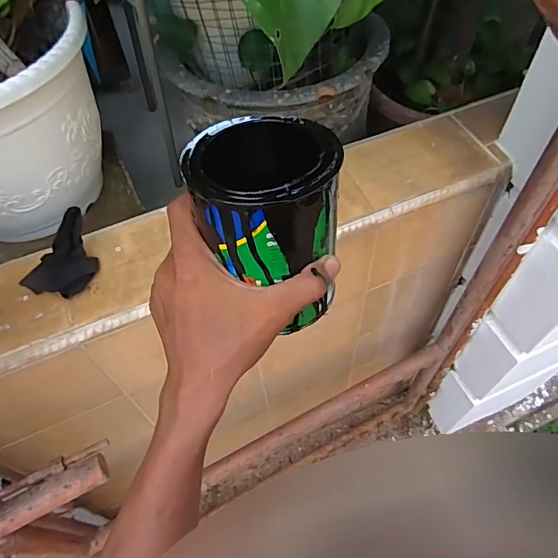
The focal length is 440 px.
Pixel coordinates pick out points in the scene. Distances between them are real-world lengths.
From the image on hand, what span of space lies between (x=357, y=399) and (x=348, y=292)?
0.966 ft

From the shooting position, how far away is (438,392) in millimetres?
1295

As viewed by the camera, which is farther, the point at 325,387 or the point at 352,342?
the point at 325,387

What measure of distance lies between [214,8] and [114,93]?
3.253ft

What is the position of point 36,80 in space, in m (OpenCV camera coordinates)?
(-0.306, -0.250, 0.555)

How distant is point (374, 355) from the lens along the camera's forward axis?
1.158 metres

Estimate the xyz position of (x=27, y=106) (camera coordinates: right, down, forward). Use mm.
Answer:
(-324, -222, 566)

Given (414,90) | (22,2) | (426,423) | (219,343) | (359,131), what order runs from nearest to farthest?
(219,343)
(22,2)
(414,90)
(359,131)
(426,423)

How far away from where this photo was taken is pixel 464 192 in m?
0.748

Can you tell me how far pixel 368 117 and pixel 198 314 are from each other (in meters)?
0.994

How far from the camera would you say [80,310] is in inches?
24.89

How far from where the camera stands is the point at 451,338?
1005 mm

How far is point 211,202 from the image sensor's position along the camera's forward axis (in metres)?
0.258

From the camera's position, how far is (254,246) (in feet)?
0.879

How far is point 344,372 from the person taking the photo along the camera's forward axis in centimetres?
118.3

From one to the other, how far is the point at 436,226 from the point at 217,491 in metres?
1.071

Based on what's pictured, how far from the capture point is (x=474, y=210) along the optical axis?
2.649ft

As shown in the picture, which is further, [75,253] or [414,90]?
[414,90]

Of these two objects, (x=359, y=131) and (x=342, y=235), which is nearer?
(x=342, y=235)

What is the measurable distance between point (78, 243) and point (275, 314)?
1.547 feet

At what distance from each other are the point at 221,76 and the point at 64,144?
298 mm

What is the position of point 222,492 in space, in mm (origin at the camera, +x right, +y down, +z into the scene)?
(-179, 673, 1386)

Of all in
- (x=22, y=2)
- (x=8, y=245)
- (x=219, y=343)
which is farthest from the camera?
(x=8, y=245)
